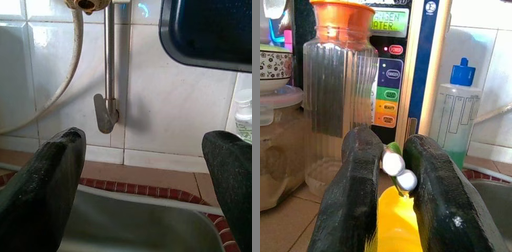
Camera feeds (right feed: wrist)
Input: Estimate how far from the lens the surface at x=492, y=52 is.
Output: Seen from the camera, the surface at x=492, y=52 lies at a depth of 0.433 metres.
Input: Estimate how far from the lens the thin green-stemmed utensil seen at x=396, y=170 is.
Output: Seen from the camera, the thin green-stemmed utensil seen at x=396, y=170 lies at a depth of 0.071 metres.
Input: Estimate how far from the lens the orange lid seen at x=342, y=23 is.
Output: Seen from the camera, the orange lid seen at x=342, y=23 lies at a depth of 0.228 metres.
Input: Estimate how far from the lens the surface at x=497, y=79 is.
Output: Seen from the camera, the surface at x=497, y=79 lies at a depth of 0.444 metres.
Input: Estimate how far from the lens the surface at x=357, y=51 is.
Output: Seen from the camera, the surface at x=357, y=51 lies at a depth of 0.238 metres.
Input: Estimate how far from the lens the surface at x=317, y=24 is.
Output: Seen from the camera, the surface at x=317, y=24 lies at a depth of 0.237 metres.
